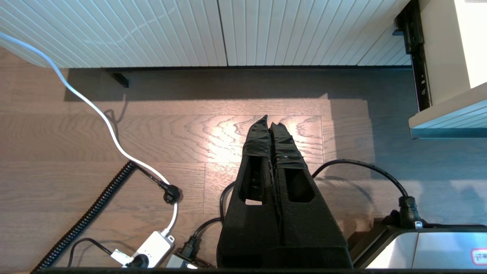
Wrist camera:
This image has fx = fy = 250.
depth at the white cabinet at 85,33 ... 18 in
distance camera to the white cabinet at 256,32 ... 18 in
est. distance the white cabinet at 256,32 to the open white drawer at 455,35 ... 11 in
